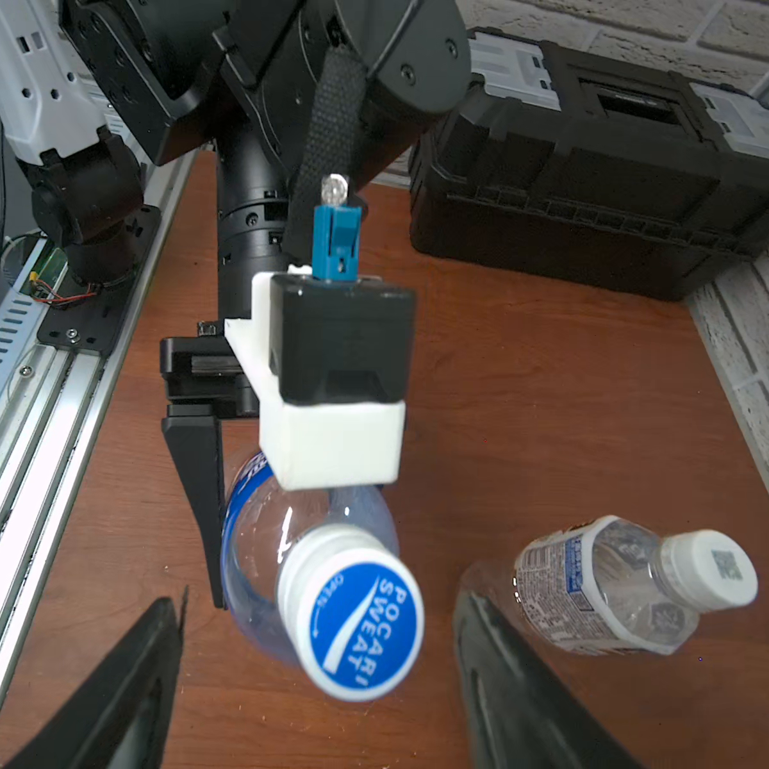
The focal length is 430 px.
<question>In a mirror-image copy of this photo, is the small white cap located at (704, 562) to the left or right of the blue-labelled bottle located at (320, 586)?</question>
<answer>left</answer>
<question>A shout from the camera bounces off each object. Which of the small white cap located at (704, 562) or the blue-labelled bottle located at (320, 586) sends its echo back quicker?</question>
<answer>the blue-labelled bottle</answer>
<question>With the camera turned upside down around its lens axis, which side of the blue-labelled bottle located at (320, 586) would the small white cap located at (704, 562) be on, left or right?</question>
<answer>left</answer>
